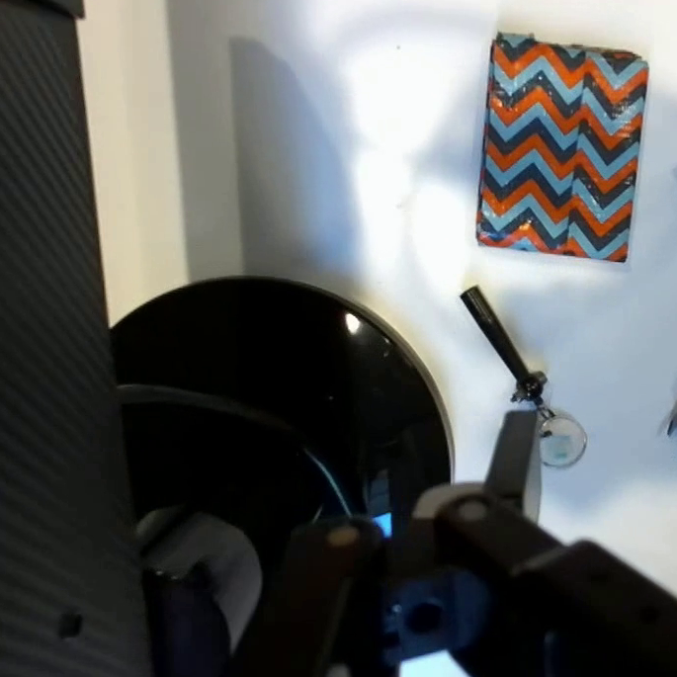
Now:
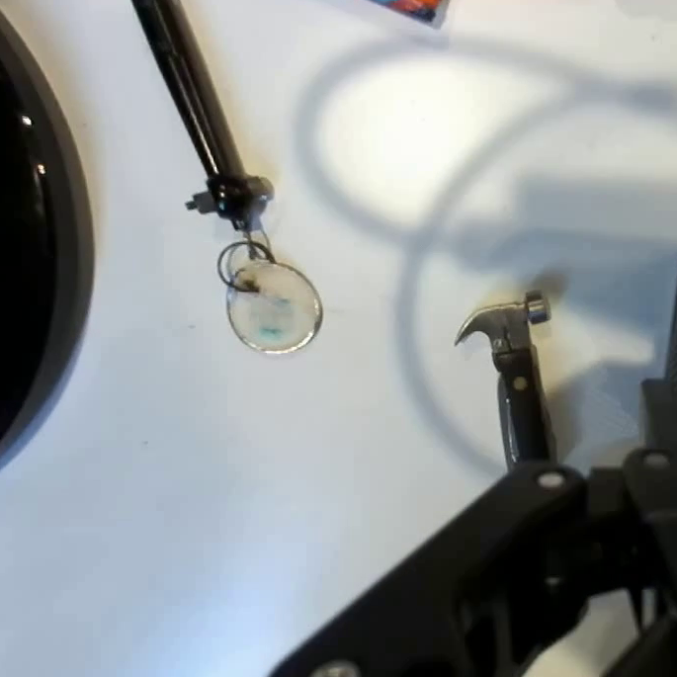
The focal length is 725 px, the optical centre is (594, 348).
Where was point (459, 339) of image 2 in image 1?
[668, 432]
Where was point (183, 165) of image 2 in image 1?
[498, 377]
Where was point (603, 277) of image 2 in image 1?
out of view
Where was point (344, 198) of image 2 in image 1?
[587, 369]
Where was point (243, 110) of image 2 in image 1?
[523, 337]
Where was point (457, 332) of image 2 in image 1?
[665, 427]
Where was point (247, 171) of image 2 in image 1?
[530, 369]
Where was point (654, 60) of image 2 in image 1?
out of view
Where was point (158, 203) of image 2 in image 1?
[487, 403]
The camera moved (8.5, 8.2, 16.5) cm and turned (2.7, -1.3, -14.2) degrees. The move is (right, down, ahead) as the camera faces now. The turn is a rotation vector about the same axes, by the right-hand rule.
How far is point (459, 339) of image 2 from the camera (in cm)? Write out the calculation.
Match in image 1: (668, 432)
Lens distortion: small
Without the rotation = (668, 432) rotated by (-2.7, 1.3, 14.2) degrees = (658, 485)
Shift in x = 658 - 459 = 199 px
Pixels from centre = 658 - 594 = 64 px
Depth = (focal length · move right - pixels from centre · move ahead) / shift = (725 · 8.5 - 64 · 16.5) / 199 = (6162.5 - 1056) / 199 = 5106.5 / 199 = 25.7 cm
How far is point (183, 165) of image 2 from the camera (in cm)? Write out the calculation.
Match in image 1: (498, 377)
Lens distortion: small
Without the rotation = (498, 377) rotated by (-2.7, 1.3, 14.2) degrees = (506, 388)
Shift in x = 506 - 183 = 323 px
Pixels from centre = 506 - 594 = -88 px
Depth = (focal length · move right - pixels from centre · move ahead) / shift = (725 · 8.5 - (-88) · 16.5) / 323 = (6162.5 - (-1452)) / 323 = 7614.5 / 323 = 23.6 cm
